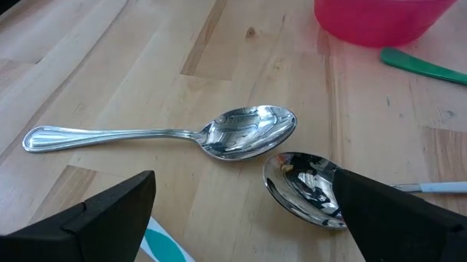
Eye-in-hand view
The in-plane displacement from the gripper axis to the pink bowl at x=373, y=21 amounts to 10.9cm right and 7.4cm up.
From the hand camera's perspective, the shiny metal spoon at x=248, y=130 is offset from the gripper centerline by 0.7cm up.
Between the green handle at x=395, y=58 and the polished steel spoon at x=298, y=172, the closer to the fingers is the polished steel spoon.
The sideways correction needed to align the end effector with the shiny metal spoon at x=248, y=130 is 0.6cm right.
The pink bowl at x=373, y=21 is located 17.8cm from the end effector's fingertips.
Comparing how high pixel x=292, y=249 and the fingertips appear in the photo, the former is lower.
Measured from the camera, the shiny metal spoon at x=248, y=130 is 15.2cm away.
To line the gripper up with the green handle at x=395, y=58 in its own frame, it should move 13.4cm right and 4.6cm up.
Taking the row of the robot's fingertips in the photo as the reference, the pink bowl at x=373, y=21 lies above it.
